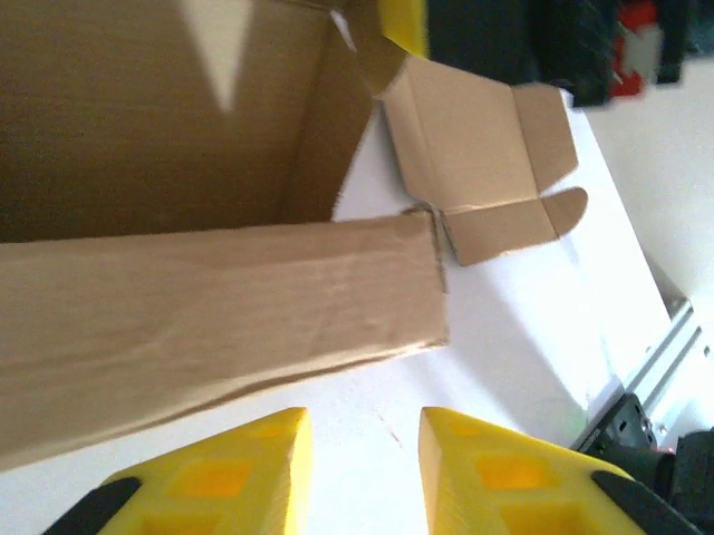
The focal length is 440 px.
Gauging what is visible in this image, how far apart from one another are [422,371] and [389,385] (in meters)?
0.032

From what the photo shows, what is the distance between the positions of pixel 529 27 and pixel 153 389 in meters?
0.140

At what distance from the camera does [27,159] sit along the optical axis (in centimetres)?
16.6

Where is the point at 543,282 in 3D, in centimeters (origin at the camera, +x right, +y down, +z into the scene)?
(18.5, 1.6, 43.4)

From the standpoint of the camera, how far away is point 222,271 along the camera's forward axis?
117mm

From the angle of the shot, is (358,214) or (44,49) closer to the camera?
(44,49)

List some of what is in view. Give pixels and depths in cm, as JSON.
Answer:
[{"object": "white table", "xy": [536, 334], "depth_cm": 41.3}]

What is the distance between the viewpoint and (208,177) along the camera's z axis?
21.1cm

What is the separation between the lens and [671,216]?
56.9 cm

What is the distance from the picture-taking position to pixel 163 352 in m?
0.107

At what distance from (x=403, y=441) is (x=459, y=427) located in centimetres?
25.7

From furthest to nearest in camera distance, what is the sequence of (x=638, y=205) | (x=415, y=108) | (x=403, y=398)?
(x=638, y=205) > (x=415, y=108) > (x=403, y=398)

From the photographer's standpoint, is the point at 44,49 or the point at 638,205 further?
the point at 638,205

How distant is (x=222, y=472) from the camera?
71 millimetres

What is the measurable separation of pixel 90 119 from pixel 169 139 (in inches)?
1.18

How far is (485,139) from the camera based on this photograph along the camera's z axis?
42.2 cm

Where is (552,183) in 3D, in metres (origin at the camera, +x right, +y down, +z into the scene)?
(0.203, -0.087, 0.454)

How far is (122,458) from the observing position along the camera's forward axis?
0.226 metres
